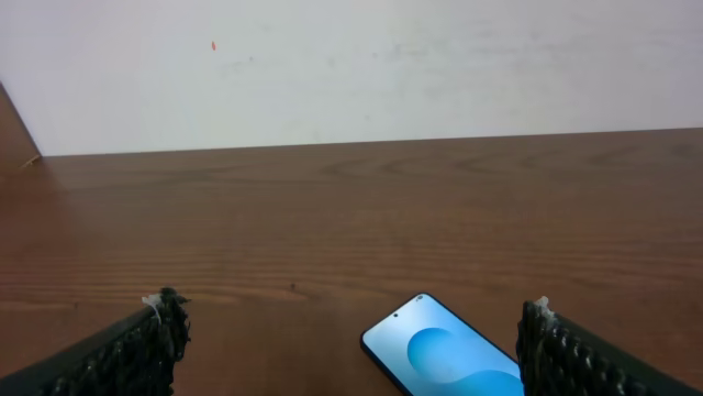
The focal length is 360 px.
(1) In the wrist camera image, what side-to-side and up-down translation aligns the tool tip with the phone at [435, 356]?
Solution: right: 5.9 centimeters; down: 14.1 centimeters
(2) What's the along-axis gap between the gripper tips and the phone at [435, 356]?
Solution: 10.8 centimeters
